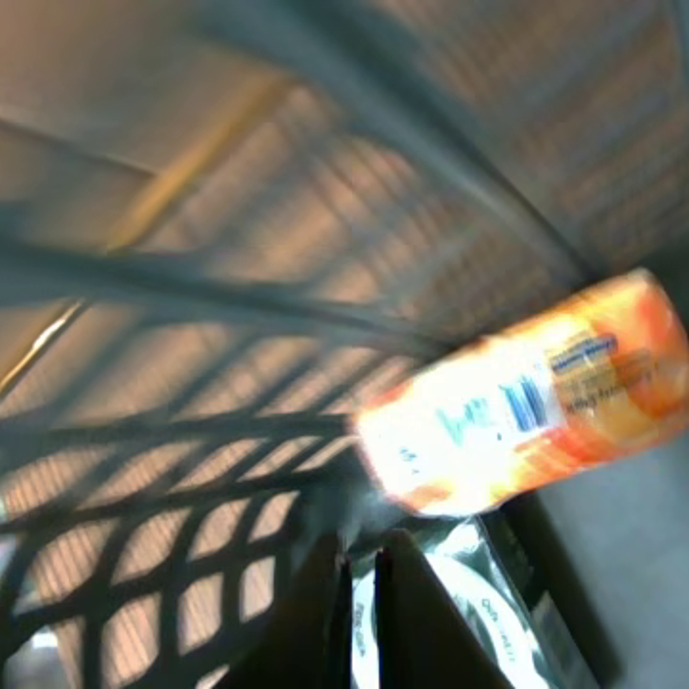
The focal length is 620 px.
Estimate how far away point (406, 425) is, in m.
0.147
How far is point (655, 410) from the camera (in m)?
0.131
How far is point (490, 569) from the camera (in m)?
0.168
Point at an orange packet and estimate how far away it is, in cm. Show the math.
Pixel: (571, 391)
Opposite edges: (378, 483), (685, 336)
Apparent size = √((685 - 378)² + (483 - 336)²) = 340 px
Actual size ≈ 7.6 cm
Distance = focal length · actual size / apparent size = 620 · 7.6 / 340 = 13.9 cm
